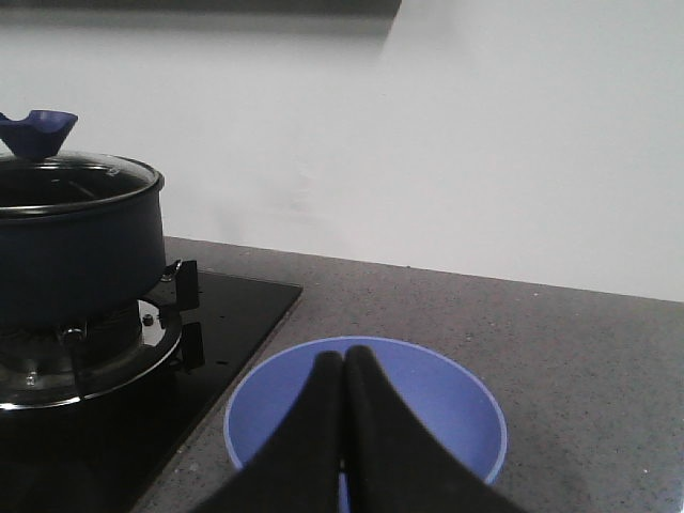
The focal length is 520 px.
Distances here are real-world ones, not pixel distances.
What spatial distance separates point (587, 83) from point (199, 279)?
457 millimetres

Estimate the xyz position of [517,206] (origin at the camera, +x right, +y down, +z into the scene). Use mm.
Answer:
(194, -44, 594)

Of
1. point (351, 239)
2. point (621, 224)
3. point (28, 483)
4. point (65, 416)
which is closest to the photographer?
point (28, 483)

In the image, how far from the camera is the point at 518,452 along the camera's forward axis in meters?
0.357

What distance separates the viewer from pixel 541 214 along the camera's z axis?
1.939 feet

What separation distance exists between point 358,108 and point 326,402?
0.539 m

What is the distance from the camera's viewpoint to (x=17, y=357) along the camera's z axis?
0.389 metres

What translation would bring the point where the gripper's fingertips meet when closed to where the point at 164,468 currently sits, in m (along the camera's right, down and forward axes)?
(-0.116, 0.110, 0.217)

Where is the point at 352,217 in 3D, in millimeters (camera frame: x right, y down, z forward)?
(7, -34, 643)

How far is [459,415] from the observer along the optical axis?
0.312 m

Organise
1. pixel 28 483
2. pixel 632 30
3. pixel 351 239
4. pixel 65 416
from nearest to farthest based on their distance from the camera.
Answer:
pixel 28 483, pixel 65 416, pixel 632 30, pixel 351 239

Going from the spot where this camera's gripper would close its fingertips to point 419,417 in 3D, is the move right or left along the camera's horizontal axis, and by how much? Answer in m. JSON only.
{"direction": "right", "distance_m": 0.046}

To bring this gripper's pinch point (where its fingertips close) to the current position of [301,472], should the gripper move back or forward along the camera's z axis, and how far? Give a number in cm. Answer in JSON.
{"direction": "back", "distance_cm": 4.8}

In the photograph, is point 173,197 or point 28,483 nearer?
point 28,483

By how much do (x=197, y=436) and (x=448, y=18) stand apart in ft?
1.506

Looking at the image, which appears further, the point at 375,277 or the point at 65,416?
the point at 375,277

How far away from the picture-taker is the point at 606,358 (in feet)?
1.537

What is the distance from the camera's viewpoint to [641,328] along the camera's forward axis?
51.8cm

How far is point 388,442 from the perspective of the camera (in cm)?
7.6

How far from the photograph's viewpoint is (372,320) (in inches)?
20.41

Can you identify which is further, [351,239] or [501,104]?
[351,239]

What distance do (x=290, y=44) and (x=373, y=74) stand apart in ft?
0.329

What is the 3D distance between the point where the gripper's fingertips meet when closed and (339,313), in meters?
0.415

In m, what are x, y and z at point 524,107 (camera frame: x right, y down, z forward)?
(0.188, -0.146, 0.557)

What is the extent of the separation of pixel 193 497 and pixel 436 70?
460mm

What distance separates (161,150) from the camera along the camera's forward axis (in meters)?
0.670

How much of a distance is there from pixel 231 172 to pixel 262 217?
6.8 cm
